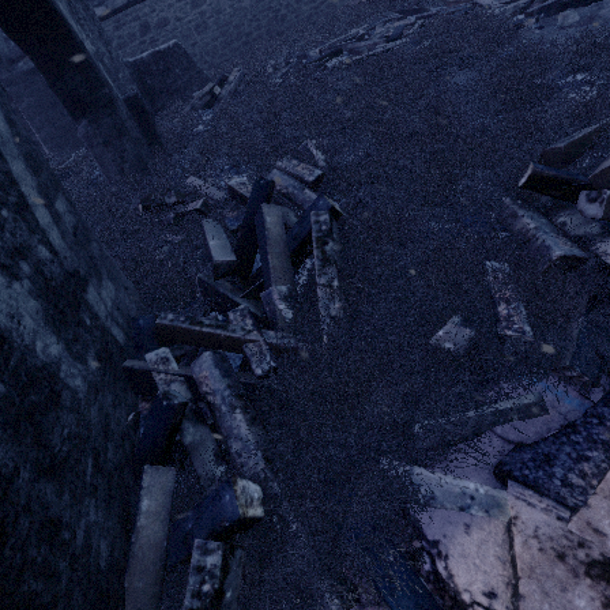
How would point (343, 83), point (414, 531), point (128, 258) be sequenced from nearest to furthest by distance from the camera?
point (414, 531) → point (128, 258) → point (343, 83)

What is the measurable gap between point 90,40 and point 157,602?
851 cm

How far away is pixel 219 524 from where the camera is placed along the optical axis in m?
2.18

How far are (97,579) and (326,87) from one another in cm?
823

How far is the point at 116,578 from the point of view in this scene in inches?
79.9

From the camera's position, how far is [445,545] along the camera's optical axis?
2.20 meters

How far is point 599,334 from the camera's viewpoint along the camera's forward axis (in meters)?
2.71

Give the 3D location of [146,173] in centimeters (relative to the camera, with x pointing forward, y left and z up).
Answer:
(781, 297, 244)

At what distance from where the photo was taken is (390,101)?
651 centimetres

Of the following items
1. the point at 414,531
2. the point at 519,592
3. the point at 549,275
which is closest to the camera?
the point at 519,592

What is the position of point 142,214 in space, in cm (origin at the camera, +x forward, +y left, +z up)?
(615, 240, 133)

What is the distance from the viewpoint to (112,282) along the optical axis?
12.4 feet

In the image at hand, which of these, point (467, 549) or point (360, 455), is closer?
point (467, 549)

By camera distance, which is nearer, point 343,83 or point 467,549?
point 467,549

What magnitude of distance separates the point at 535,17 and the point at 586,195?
20.6 feet

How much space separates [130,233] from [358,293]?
151 inches

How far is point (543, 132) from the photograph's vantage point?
4546 millimetres

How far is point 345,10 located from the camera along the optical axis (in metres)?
13.3

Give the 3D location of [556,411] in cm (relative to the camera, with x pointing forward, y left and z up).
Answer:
(255, -135, -58)

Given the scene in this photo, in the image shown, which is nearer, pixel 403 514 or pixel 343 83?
pixel 403 514

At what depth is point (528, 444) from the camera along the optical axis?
241cm

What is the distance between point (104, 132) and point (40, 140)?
24.6 feet

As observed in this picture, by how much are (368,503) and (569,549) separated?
880 millimetres
